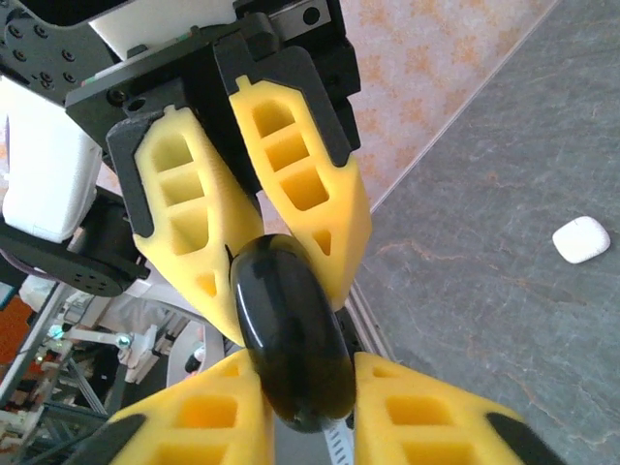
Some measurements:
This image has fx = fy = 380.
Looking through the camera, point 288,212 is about 9.6 cm away.
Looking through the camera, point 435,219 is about 59.3 cm away.
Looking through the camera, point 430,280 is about 53.8 cm away.
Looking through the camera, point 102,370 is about 349.2 cm away.
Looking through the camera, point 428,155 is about 69.0 cm away.
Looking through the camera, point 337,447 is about 52.1 cm away.
